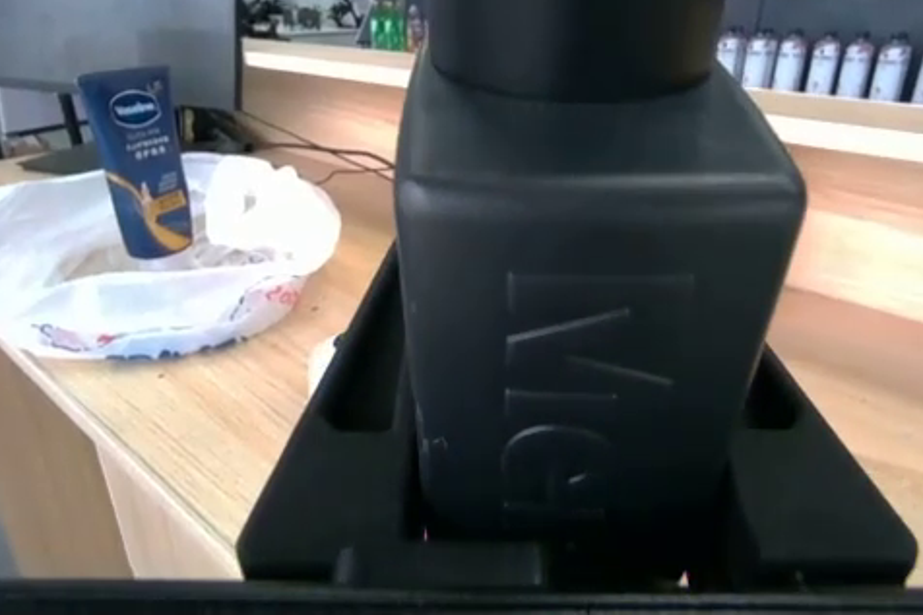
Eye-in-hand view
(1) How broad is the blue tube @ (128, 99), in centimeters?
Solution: 6.2 centimeters
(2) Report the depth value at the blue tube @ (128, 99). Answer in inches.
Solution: 21.2 inches
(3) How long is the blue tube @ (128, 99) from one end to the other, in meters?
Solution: 0.163 meters
